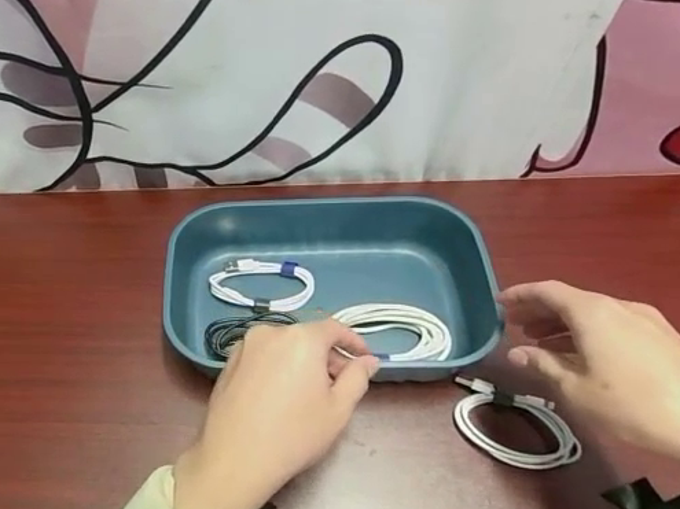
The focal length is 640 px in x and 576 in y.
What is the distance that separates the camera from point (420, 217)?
0.58 m

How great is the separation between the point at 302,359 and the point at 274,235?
0.24 meters

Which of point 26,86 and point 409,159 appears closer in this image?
point 26,86

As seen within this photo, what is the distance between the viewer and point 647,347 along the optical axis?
1.190 ft

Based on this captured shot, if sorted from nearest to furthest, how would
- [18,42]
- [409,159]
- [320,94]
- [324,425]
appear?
[324,425], [18,42], [320,94], [409,159]

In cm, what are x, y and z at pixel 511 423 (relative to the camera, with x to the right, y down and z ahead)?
(12.0, 13.6, 51.2)

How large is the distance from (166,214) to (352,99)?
0.22 meters

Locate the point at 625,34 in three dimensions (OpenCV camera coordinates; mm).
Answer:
(201, -178, 521)

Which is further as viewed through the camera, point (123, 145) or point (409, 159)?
point (409, 159)

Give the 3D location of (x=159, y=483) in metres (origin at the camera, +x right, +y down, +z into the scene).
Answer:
(-0.093, 0.132, 0.324)

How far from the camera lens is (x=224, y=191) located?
63.1 cm

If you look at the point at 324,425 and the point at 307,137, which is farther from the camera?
the point at 307,137

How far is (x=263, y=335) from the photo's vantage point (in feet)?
1.16

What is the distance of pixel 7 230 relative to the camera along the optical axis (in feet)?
1.96

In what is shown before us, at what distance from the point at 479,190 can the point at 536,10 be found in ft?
0.70

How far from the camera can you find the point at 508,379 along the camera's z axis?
521mm

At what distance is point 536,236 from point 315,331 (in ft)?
1.11

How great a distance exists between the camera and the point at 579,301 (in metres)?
0.39

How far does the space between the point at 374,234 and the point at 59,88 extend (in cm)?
30.2

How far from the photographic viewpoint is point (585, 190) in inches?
26.34

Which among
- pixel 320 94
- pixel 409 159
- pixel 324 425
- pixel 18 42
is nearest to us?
pixel 324 425

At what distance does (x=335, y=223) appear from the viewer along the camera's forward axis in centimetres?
57.6

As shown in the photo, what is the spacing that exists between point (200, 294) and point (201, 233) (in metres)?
0.06
